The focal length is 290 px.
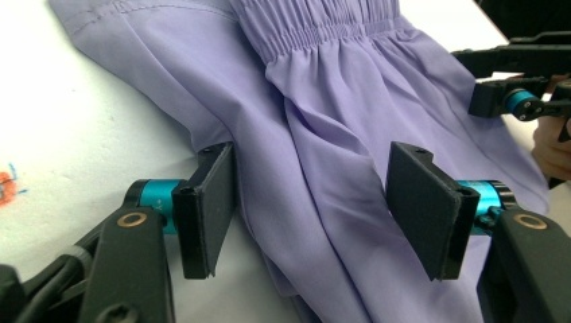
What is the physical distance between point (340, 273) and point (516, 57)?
244 mm

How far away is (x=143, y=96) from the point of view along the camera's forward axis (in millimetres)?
110

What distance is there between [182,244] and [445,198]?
2.44 inches

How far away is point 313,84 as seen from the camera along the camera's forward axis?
119 mm

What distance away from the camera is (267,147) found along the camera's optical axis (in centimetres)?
9.0

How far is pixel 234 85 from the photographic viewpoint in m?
0.100

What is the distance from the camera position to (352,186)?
0.300 feet

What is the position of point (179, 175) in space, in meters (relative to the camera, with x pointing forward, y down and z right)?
(0.103, 0.005, -0.037)

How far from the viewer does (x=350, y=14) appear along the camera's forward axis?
149mm

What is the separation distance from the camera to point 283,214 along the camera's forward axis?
0.089 metres

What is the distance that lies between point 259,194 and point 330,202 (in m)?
0.022

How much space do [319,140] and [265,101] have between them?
0.084 feet

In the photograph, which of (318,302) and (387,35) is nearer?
(318,302)

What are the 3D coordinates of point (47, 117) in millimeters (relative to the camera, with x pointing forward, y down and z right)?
(90, -14, -74)

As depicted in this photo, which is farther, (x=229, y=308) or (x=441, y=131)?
(x=441, y=131)

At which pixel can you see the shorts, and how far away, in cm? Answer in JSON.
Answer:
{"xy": [323, 135], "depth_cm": 11.0}

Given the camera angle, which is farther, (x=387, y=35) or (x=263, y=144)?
(x=387, y=35)

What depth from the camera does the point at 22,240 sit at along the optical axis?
0.075m
